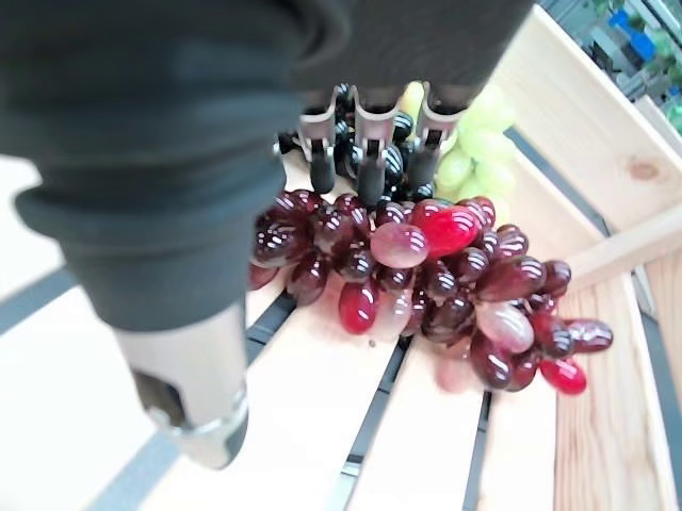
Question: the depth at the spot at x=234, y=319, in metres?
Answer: 0.065 metres, roughly.

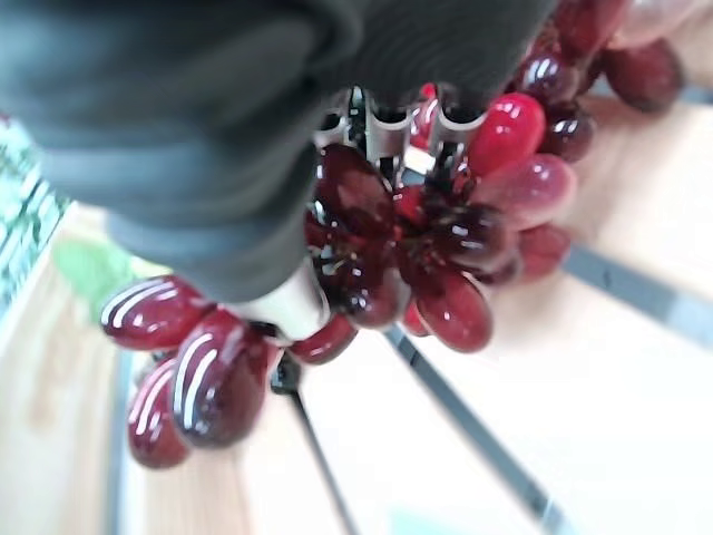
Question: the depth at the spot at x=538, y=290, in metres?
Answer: 0.190 metres, roughly.

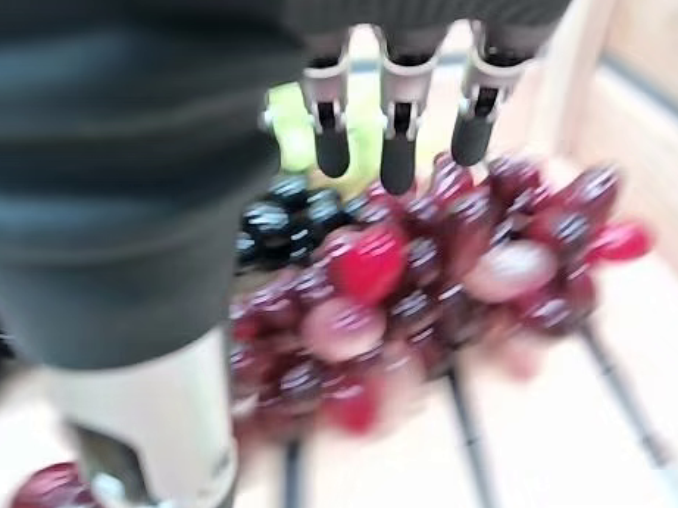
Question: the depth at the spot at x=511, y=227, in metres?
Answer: 0.226 metres, roughly.

